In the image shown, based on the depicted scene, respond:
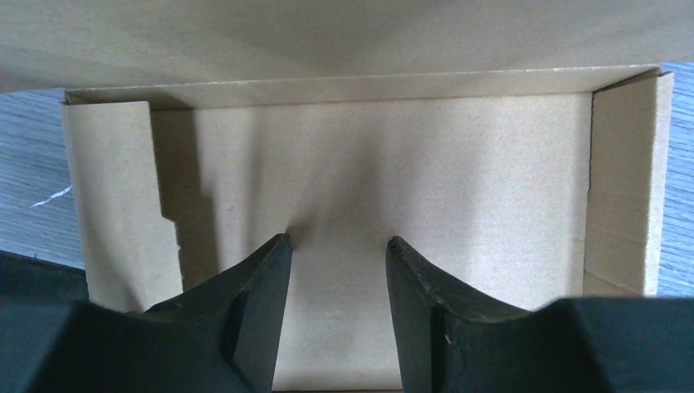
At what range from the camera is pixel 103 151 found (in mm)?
124

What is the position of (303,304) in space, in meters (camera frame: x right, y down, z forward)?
(-0.017, 0.045, 0.156)

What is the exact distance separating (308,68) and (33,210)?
141 millimetres

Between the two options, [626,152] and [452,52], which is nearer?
[452,52]

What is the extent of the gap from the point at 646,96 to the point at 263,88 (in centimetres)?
13.3

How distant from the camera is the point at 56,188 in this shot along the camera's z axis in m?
0.15

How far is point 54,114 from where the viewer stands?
14.7 centimetres

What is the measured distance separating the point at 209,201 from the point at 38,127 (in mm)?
79

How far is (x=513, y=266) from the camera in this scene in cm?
15.2

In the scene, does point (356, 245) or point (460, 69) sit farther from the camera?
point (356, 245)

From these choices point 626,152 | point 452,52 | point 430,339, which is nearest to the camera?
point 430,339

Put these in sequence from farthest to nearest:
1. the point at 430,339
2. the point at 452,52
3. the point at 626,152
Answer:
the point at 626,152
the point at 452,52
the point at 430,339

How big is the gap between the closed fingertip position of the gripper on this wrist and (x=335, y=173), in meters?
0.03

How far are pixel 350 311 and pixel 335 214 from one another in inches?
1.75

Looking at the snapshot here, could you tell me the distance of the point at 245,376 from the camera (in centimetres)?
8.2

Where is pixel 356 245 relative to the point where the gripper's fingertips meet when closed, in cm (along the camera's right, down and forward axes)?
(0.9, 0.1, 0.2)

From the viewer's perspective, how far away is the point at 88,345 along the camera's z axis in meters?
0.04

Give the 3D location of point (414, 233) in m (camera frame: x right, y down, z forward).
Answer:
(0.030, 0.014, 0.150)

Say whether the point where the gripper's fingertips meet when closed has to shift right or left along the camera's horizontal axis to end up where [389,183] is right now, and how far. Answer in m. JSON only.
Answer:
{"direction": "right", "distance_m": 0.023}

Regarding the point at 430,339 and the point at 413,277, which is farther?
the point at 413,277

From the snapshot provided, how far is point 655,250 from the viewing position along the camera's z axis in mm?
128

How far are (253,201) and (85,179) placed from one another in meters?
0.06

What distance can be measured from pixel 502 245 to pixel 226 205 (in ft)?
0.39

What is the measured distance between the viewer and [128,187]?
0.13m

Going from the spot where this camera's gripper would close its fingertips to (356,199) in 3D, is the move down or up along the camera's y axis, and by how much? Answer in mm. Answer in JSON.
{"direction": "up", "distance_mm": 19}

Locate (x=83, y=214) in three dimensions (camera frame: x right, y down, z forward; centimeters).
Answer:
(-9.5, 0.5, 12.8)

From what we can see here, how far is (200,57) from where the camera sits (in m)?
0.09
